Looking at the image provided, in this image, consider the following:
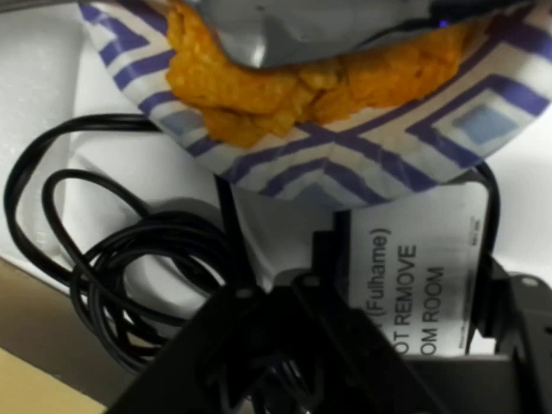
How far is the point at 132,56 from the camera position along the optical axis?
0.126 m

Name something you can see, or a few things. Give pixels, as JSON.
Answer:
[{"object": "metal utensil", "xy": [284, 30]}]

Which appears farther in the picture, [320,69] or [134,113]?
[134,113]

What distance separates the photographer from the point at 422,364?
0.092 meters

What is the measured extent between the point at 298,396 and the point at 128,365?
0.256 ft

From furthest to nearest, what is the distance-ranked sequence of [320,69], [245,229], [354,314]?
[245,229]
[320,69]
[354,314]

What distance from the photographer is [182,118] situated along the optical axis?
0.129 m

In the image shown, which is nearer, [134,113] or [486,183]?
[486,183]

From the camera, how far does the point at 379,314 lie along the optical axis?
139 mm

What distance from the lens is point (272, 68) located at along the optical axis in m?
0.122

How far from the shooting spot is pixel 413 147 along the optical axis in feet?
0.367

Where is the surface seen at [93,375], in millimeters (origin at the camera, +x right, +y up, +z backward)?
(-81, -75, -201)

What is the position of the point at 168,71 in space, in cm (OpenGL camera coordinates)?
(-3.0, 3.9, -12.8)

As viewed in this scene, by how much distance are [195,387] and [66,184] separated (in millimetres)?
145

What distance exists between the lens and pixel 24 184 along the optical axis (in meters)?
0.197

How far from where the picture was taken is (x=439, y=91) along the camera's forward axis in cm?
11.3

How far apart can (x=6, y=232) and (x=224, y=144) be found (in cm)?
14.5

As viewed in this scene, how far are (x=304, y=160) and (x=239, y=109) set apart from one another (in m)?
0.025
